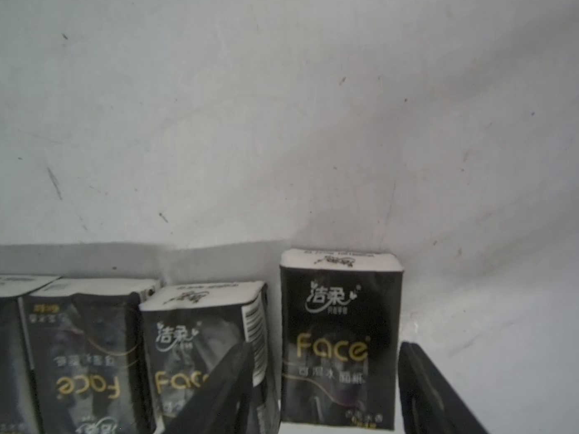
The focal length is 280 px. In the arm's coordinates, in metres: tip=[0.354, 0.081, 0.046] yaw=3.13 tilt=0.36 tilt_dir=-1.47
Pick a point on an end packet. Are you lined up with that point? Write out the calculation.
End packet: pixel (342, 331)
Where the gripper would land: (330, 343)
Offset right in the picture ≈ 0.004 m
Offset up in the picture ≈ 0.004 m
Picture right, in the arm's axes = (cos(yaw), sin(yaw)) = (cos(3.13), sin(3.13)) = (-1.000, 0.012)
Picture up, in the arm's axes = (-sin(yaw), cos(yaw)) = (-0.012, -1.000)
Move = offset right * picture right + offset up * picture up = 0.004 * (-1.000, 0.012) + 0.004 * (-0.012, -1.000) = (-0.004, -0.004) m
Target = tip + move = (0.354, 0.081) + (-0.004, -0.004) = (0.350, 0.077) m
Length of the move = sqrt((-0.004)^2 + (-0.004)^2) = 0.006 m
Lined up (within 0.02 m)? 0.006 < 0.02, so yes
